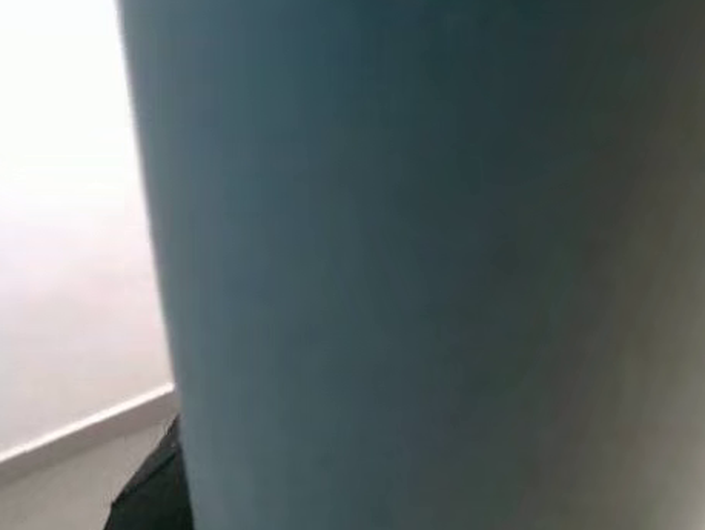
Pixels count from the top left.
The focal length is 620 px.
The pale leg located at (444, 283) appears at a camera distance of 0.044 m.
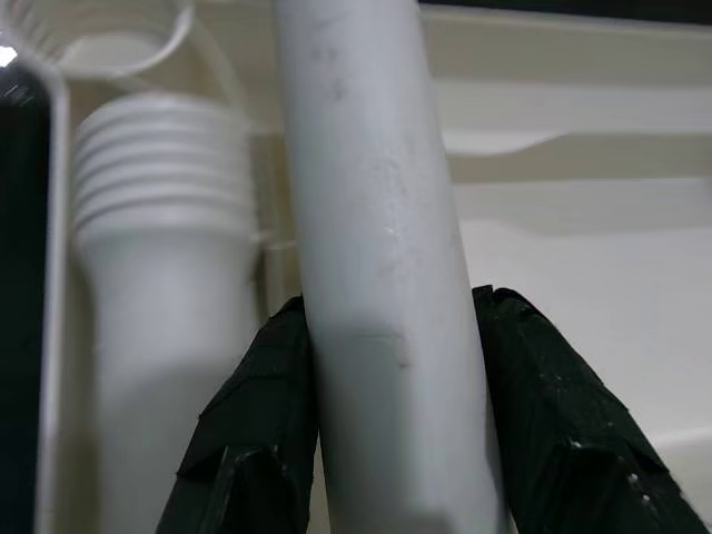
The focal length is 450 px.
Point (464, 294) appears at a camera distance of 0.076 m.
